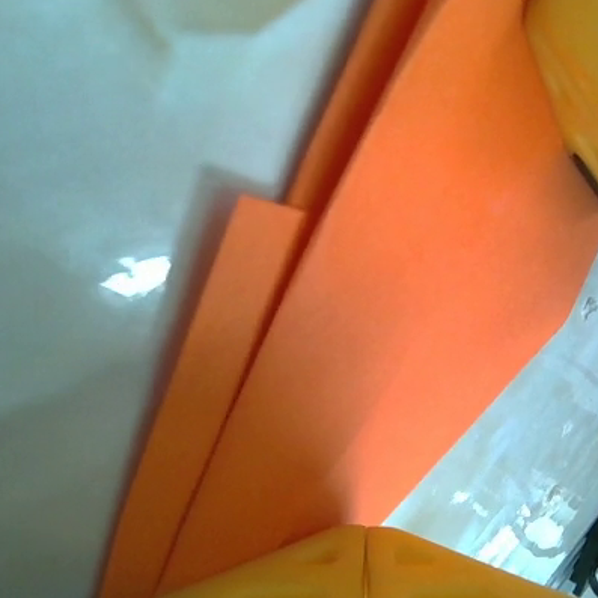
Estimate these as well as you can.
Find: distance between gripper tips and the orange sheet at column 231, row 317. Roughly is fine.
about 0.05 m
